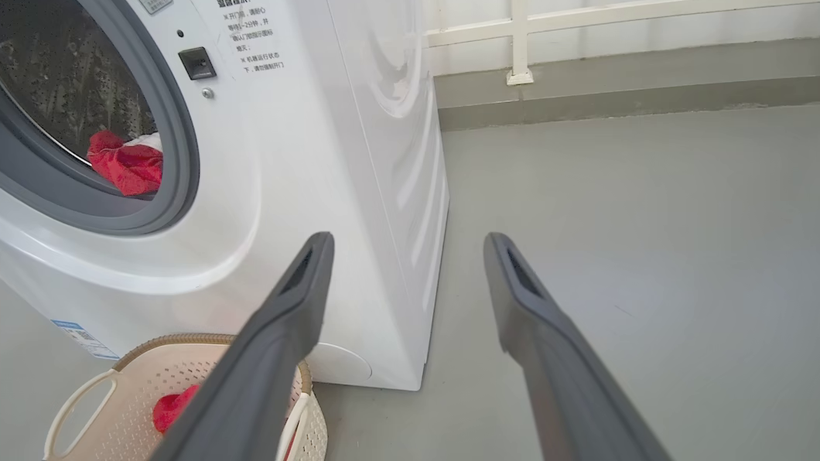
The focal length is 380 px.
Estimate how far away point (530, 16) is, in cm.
106.2
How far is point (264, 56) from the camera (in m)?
0.246
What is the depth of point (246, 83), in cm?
26.0
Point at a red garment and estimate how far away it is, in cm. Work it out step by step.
Location: (127, 164)
Edge pixels: (115, 186), (131, 145)
Size in the image = sqrt((131 - 115)^2 + (186 - 145)^2) = 44 px
Physical size ≈ 5.4 cm
Depth = focal length * physical size / size in the image = 380 * 5.4 / 44 = 46.6 cm
